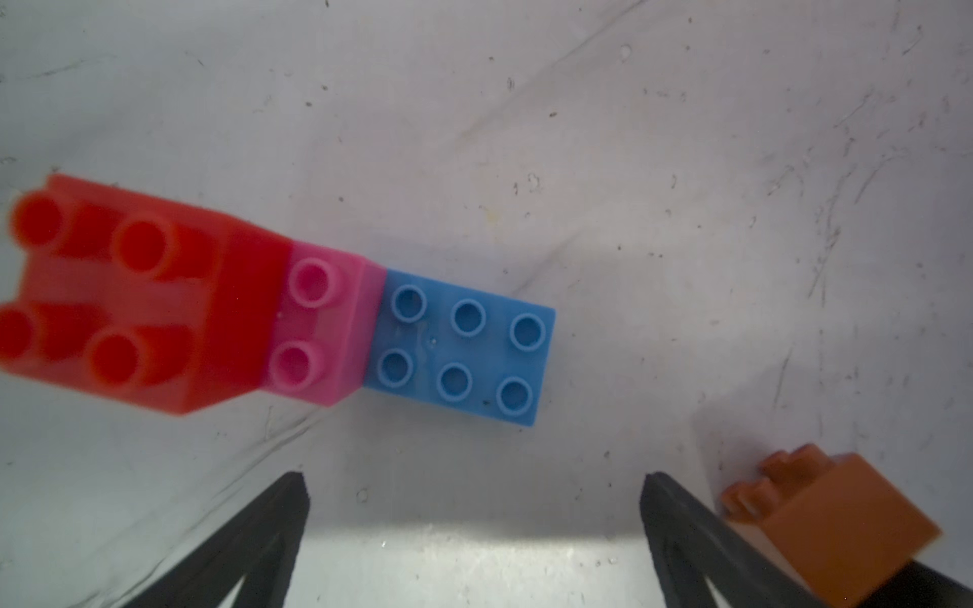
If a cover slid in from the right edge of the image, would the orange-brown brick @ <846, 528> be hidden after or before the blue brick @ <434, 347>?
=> Before.
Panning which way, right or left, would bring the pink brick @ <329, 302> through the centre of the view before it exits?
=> Left.
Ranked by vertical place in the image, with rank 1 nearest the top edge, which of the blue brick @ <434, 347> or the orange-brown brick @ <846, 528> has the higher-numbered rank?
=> The orange-brown brick.
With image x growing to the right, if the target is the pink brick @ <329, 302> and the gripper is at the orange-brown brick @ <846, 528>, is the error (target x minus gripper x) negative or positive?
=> Negative.
